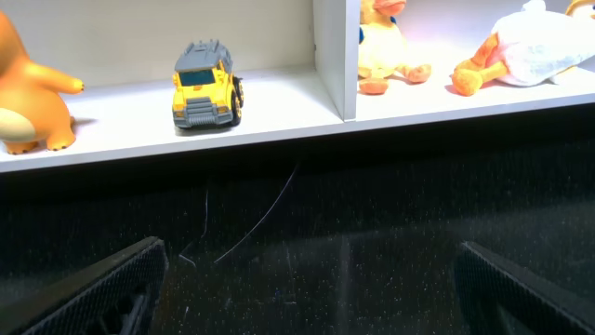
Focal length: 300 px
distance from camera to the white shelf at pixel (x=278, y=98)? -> Estimated at 36.3 cm.
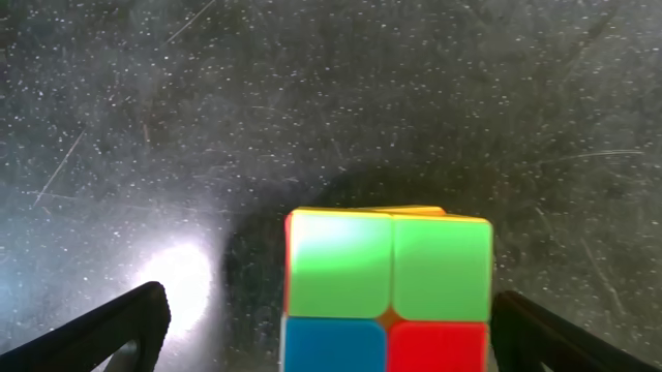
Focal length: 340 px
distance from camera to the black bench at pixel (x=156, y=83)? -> Estimated at 12.9 cm.
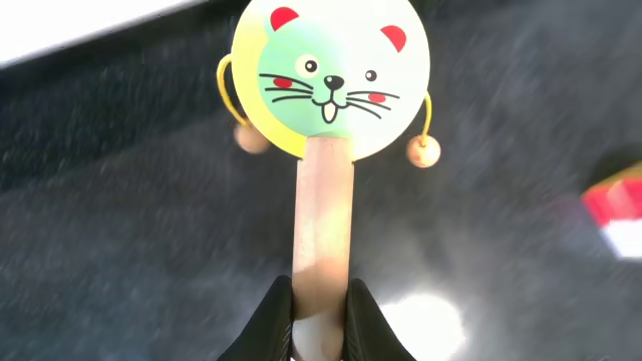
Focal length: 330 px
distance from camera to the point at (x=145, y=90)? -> Estimated at 25.2 cm.
